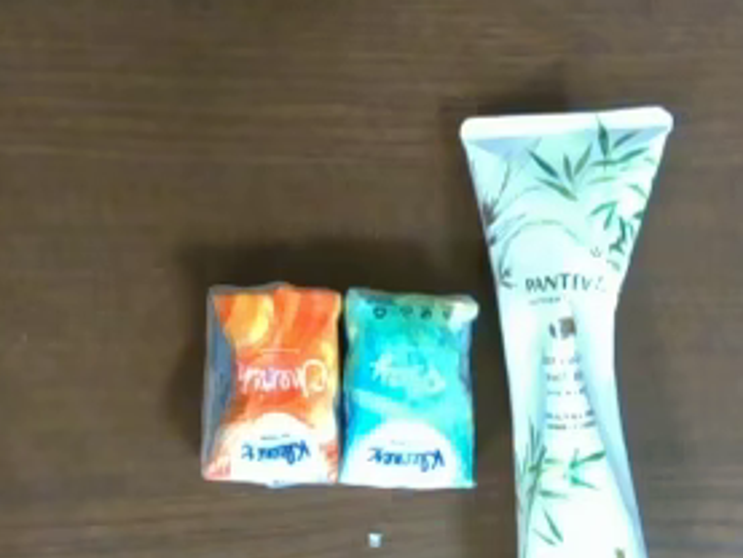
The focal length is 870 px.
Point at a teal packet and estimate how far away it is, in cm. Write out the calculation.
Position in the image: (409, 331)
Endpoints: (407, 487), (410, 296)
Span in the image = sqrt((410 - 407)^2 + (487 - 296)^2) = 191 px
Physical span: about 7.2 cm
Depth = focal length * physical span / span in the image = 870 * 7.2 / 191 = 32.8 cm
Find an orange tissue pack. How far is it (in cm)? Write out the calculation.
Position in the image: (272, 352)
Endpoints: (270, 285), (270, 484)
Span in the image = 484 - 285 = 199 px
Physical span: about 7.5 cm
Depth = focal length * physical span / span in the image = 870 * 7.5 / 199 = 32.8 cm
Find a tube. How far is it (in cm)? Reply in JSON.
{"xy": [564, 164], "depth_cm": 32.3}
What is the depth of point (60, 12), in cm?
34.7
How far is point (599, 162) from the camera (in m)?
0.32
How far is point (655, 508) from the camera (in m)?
0.36
